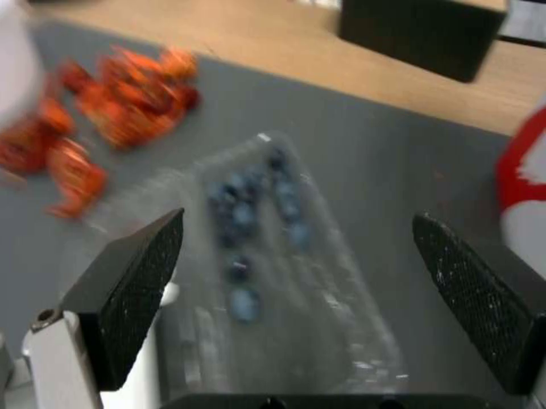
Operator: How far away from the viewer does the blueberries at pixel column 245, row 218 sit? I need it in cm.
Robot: Roughly 28.4 centimeters.
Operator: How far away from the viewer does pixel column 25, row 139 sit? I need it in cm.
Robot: Roughly 34.1 centimeters.
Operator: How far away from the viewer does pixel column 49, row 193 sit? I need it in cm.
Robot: Roughly 31.6 centimeters.
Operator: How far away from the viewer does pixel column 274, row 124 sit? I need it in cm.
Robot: Roughly 38.0 centimeters.
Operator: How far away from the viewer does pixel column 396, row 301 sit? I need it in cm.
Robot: Roughly 23.3 centimeters.
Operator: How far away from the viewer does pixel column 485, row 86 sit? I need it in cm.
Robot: Roughly 42.2 centimeters.
